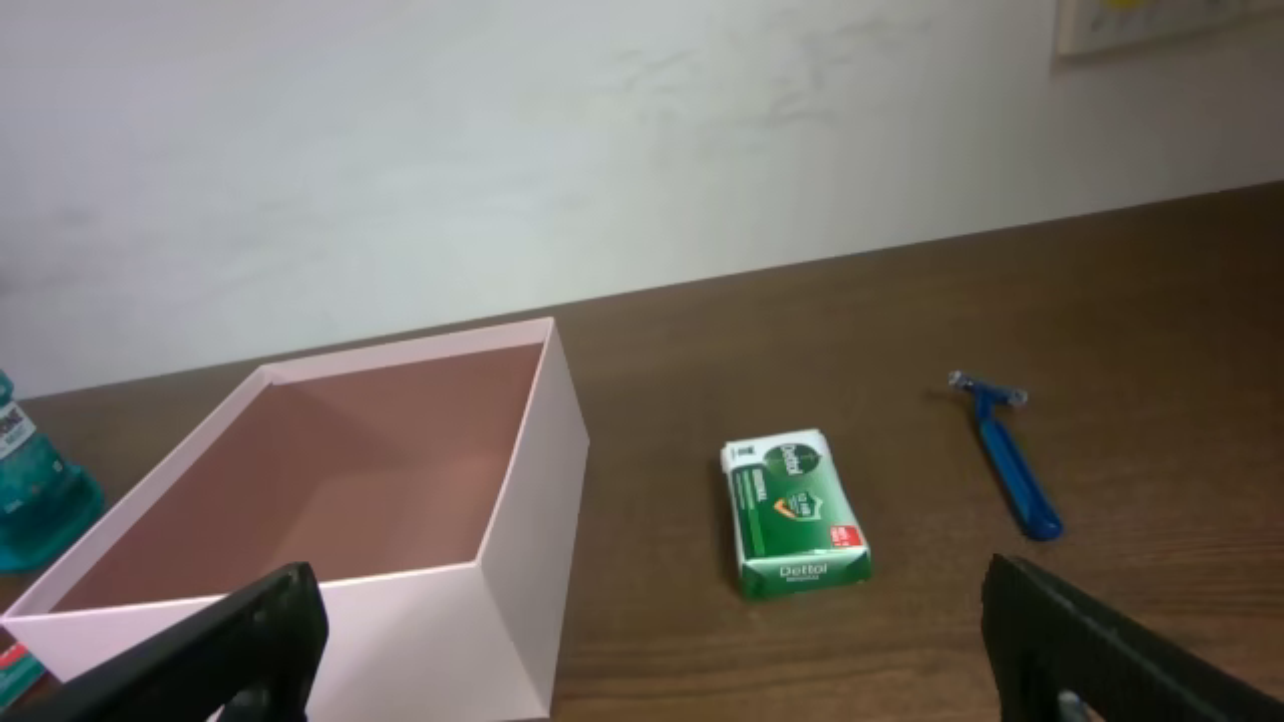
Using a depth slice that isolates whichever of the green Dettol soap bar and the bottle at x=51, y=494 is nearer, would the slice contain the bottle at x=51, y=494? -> no
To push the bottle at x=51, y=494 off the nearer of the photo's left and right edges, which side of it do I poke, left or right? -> right
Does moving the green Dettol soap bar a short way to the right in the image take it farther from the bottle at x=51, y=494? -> yes
